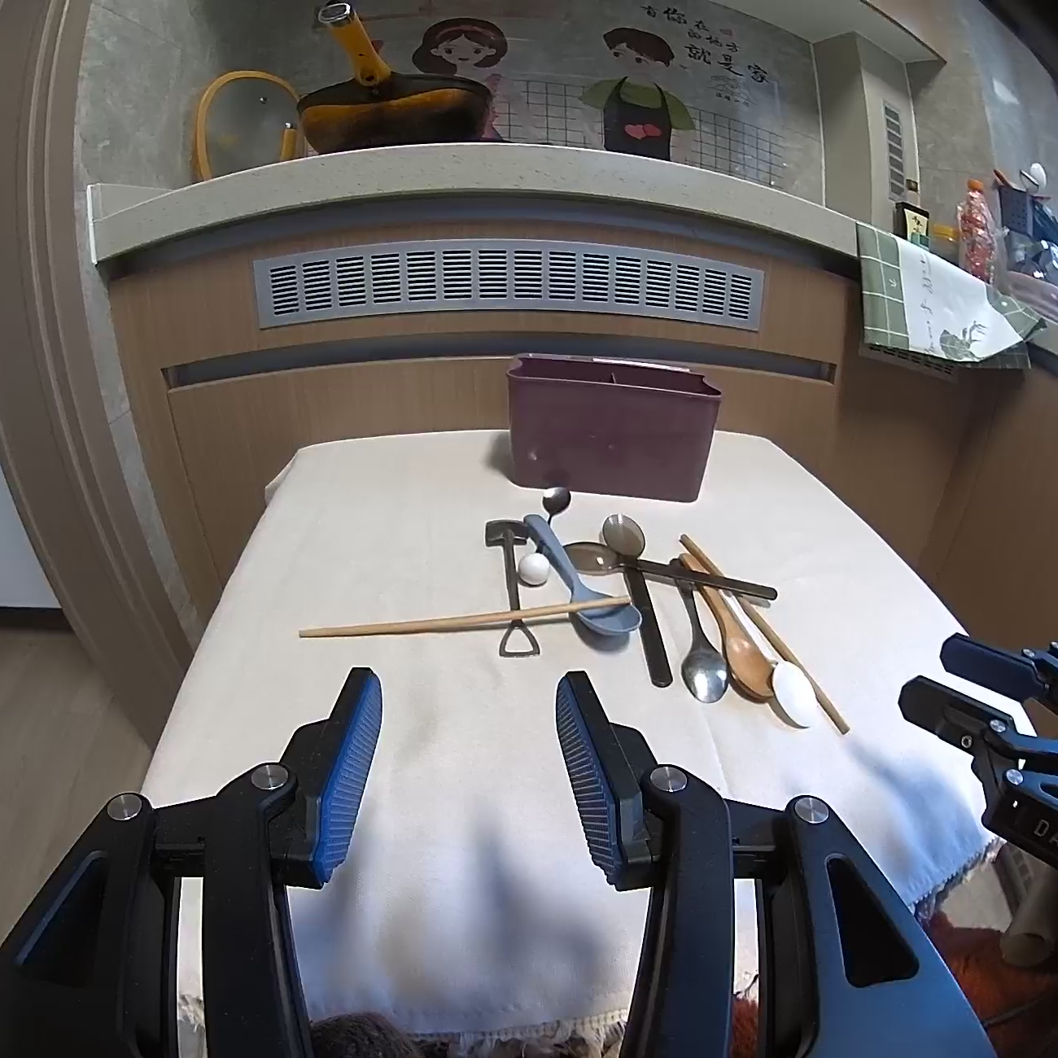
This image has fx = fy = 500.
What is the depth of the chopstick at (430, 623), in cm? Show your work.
Real size ≈ 20.5 cm
Edge pixels: (301, 637), (630, 603)
Apparent size = √((630 - 301)² + (637 - 603)²) = 331 px
Distance from the camera = focal length × real size / apparent size = 500 × 20.5 / 331 = 31.0 cm
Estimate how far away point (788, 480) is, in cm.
46.9
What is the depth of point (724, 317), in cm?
49.5
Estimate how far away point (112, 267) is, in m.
0.415
